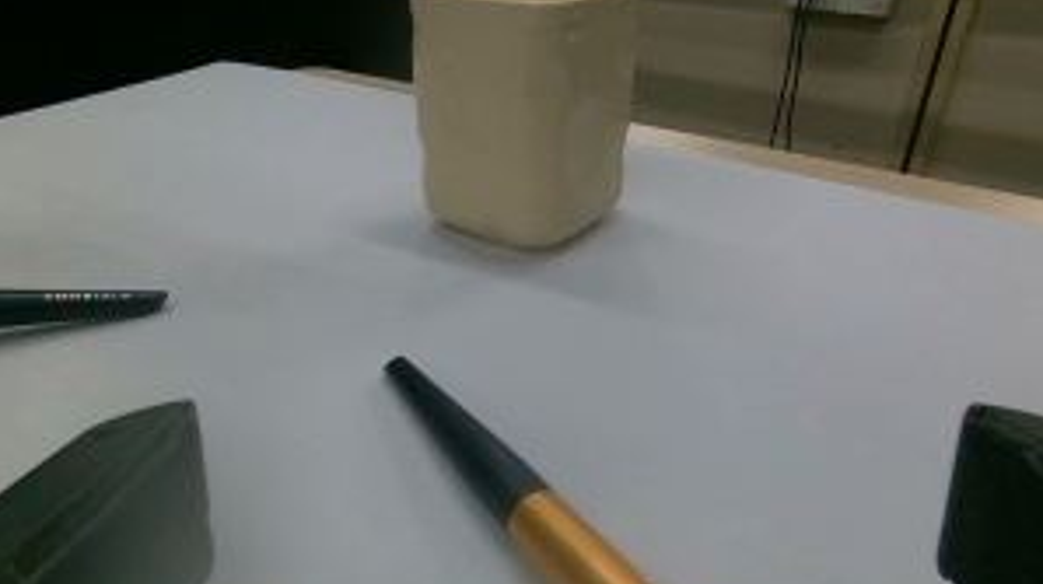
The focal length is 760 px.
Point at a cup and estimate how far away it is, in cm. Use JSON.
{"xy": [526, 33], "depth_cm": 29.4}
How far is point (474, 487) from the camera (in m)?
0.218
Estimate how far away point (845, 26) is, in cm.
130.8
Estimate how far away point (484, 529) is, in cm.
21.2
